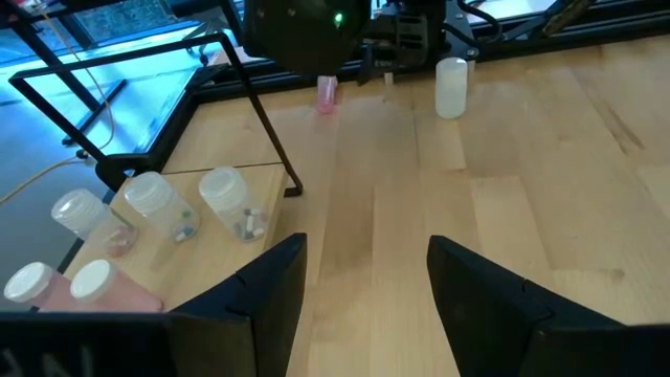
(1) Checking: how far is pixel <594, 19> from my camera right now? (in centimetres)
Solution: roughly 41.8 centimetres
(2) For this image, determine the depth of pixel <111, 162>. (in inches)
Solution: roughly 16.6 inches
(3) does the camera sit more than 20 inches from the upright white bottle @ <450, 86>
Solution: no
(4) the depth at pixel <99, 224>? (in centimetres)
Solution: roughly 28.6 centimetres
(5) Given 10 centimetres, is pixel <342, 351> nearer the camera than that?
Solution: no
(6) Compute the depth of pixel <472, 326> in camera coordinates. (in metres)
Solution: roughly 0.076 metres
